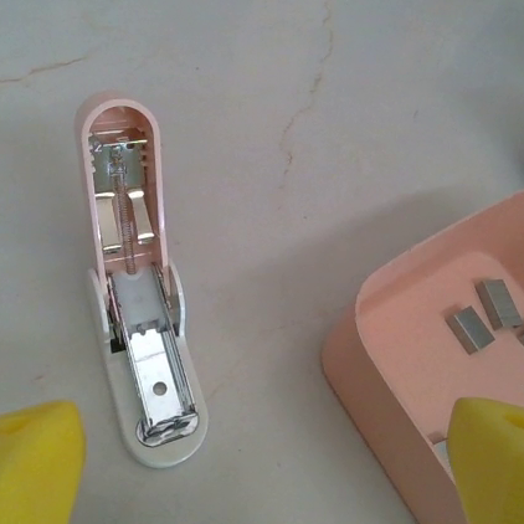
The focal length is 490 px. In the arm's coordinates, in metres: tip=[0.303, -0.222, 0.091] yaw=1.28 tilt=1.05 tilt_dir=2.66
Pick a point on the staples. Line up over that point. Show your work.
Staples: at (502, 307)
Spot straight below the gripper: (192, 476)
Error right in the image: about 0.134 m
Error up in the image: about 0.071 m
Image right, in the arm's axes = (cos(yaw), sin(yaw)) = (cos(1.28), sin(1.28)) = (0.287, 0.958)
Image up, in the arm's axes = (-sin(yaw), cos(yaw)) = (-0.958, 0.287)
Move = error right * image right + error up * image up = 0.134 * (0.287, 0.958) + 0.071 * (-0.958, 0.287) = (-0.030, 0.149) m
Target = tip + move = (0.303, -0.222) + (-0.030, 0.149) = (0.273, -0.073) m
Length of the move = sqrt((-0.030)^2 + 0.149^2) = 0.152 m
Already lined up (within 0.02 m)? 0.152 >= 0.02, so no
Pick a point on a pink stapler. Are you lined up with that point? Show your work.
Pink stapler: at (143, 318)
Spot straight below the gripper: (192, 476)
Error right in the image: about -0.022 m
Error up in the image: about 0.042 m
Image right, in the arm's axes = (cos(yaw), sin(yaw)) = (cos(1.28), sin(1.28)) = (0.287, 0.958)
Image up, in the arm's axes = (-sin(yaw), cos(yaw)) = (-0.958, 0.287)
Move = error right * image right + error up * image up = -0.022 * (0.287, 0.958) + 0.042 * (-0.958, 0.287) = (-0.047, -0.009) m
Target = tip + move = (0.303, -0.222) + (-0.047, -0.009) = (0.256, -0.231) m
Length of the move = sqrt((-0.047)^2 + (-0.009)^2) = 0.048 m
Lined up (within 0.02 m)? 0.048 >= 0.02, so no
